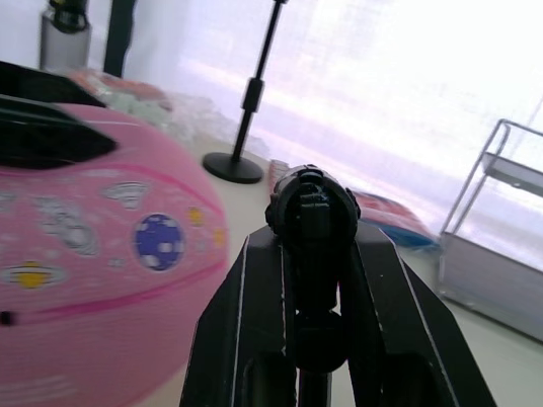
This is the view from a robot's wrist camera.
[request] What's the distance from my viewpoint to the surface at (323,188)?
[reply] 8.4cm
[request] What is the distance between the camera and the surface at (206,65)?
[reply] 88.4cm
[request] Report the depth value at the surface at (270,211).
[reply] 8.7cm
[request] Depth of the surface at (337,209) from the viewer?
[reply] 8.2cm
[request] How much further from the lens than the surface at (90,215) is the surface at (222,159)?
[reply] 49.0cm
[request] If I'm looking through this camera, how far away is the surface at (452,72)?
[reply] 67.7cm
